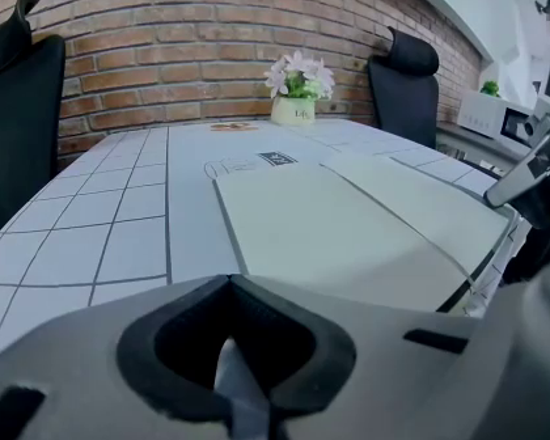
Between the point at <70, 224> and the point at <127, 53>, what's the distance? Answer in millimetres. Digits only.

542

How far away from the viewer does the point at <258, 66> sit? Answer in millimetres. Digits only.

509

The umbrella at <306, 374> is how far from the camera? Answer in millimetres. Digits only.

Can't see any umbrella

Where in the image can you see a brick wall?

<176, 17>

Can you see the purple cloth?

Nope

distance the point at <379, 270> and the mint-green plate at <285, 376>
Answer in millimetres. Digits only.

Can't see any mint-green plate

